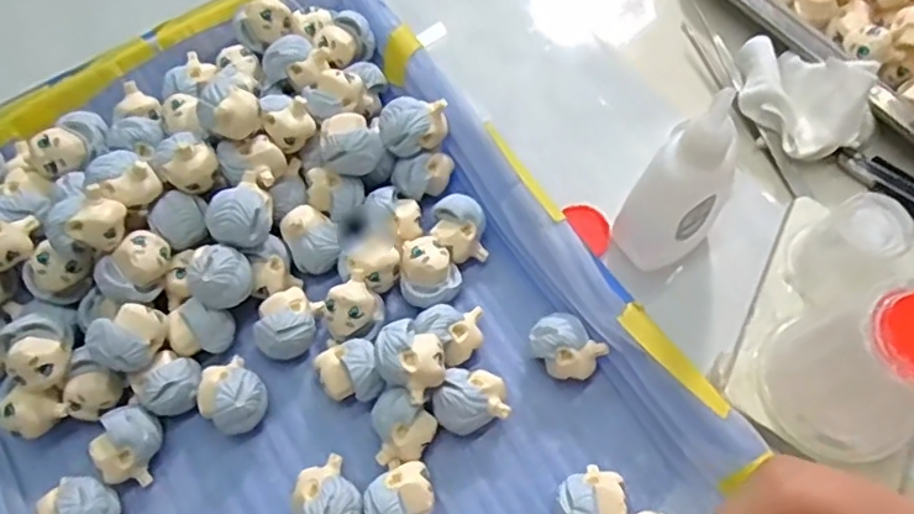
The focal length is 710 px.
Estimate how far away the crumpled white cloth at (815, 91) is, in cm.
32.1
